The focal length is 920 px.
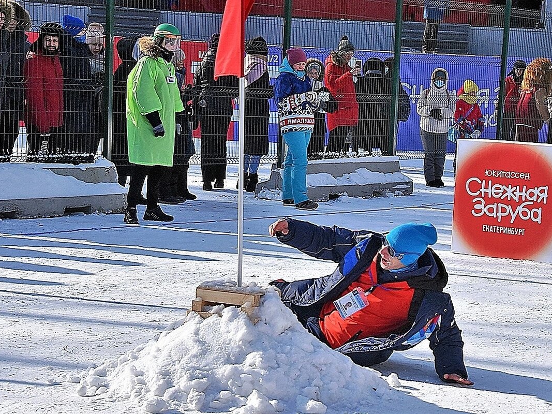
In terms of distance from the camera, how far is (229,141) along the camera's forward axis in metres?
12.3

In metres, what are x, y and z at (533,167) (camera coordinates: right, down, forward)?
(2.25, -0.34, 8.05)

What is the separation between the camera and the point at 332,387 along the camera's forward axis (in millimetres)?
4198

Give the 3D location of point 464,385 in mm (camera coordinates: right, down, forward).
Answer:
(960, 908, 4682)

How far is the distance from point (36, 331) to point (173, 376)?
1.54 meters

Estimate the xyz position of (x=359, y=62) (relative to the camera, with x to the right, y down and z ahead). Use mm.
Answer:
(1180, -2042, 13064)

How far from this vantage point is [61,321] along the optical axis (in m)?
5.66

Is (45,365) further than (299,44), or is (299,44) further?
(299,44)

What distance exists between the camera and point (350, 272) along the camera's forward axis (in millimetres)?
4849

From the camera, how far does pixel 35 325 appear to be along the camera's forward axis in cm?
555

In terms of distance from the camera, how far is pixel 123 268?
7.28 m

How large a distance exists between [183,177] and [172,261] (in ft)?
12.8

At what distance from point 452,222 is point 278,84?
3.08m

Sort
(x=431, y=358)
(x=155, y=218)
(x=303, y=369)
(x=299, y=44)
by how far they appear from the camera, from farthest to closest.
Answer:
1. (x=299, y=44)
2. (x=155, y=218)
3. (x=431, y=358)
4. (x=303, y=369)

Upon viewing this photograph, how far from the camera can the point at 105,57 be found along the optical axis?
10.4 metres

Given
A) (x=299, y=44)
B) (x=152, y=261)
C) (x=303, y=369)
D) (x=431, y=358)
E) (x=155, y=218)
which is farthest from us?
(x=299, y=44)

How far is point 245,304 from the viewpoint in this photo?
427cm

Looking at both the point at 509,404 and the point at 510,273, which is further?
the point at 510,273

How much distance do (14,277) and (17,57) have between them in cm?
366

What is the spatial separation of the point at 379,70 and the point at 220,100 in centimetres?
272

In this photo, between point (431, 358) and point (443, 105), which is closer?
point (431, 358)

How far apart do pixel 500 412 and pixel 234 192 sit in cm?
850

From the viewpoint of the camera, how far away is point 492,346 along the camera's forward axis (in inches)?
213
